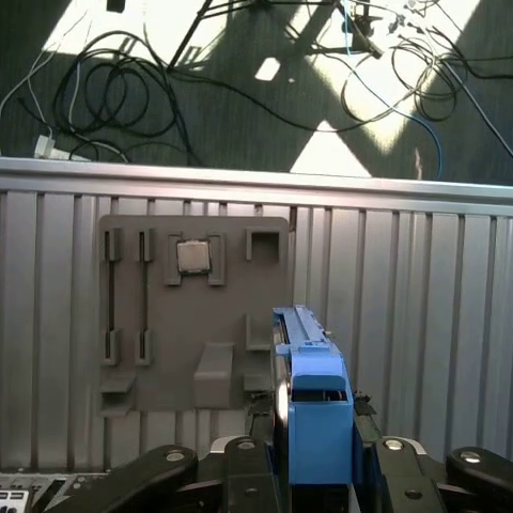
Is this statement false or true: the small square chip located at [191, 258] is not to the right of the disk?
true

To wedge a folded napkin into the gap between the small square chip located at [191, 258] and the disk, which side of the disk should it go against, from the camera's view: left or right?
left

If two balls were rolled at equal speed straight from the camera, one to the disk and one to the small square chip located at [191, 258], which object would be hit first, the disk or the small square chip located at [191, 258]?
the disk

